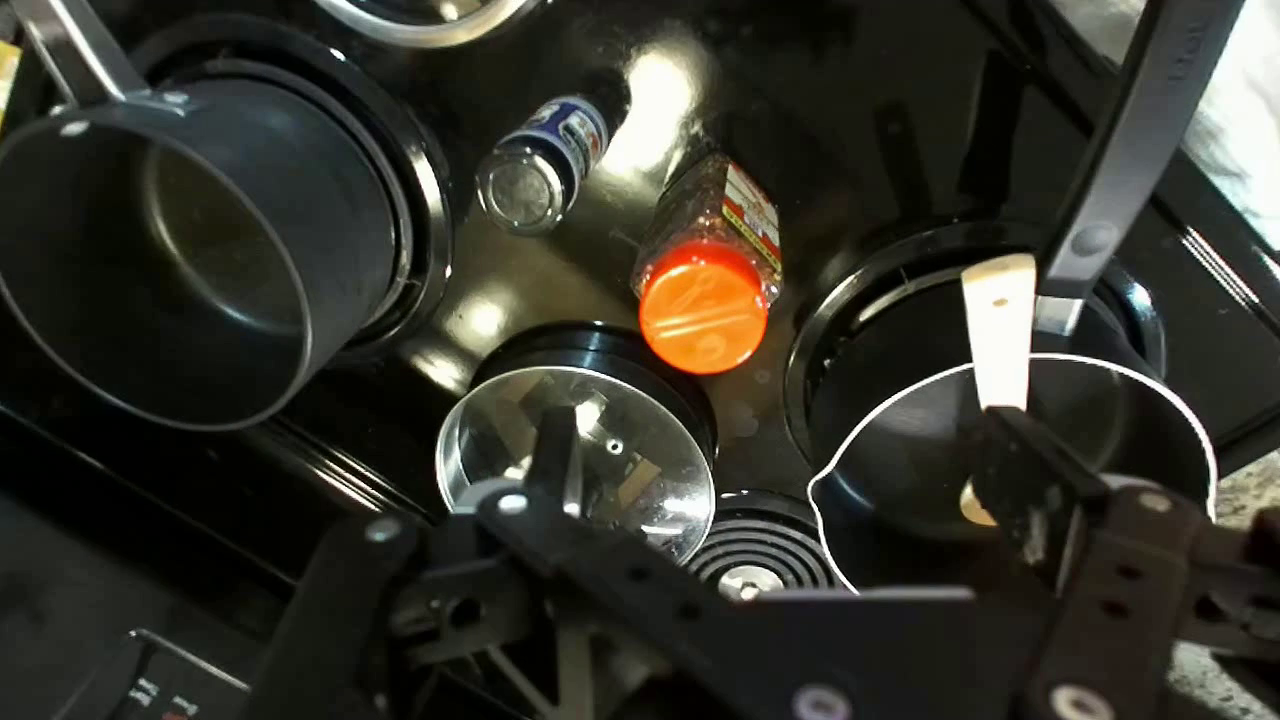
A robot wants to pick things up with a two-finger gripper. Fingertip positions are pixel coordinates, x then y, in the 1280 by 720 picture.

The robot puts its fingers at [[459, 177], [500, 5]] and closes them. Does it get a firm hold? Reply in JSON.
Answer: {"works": false, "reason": "slips"}

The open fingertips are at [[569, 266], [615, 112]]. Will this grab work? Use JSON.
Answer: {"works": false, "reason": "slips"}

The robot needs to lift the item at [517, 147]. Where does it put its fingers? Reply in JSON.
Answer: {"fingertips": [[485, 126], [587, 216]]}

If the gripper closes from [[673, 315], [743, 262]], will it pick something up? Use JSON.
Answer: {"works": false, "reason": "too_narrow"}

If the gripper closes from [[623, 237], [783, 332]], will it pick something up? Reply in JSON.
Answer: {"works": true}

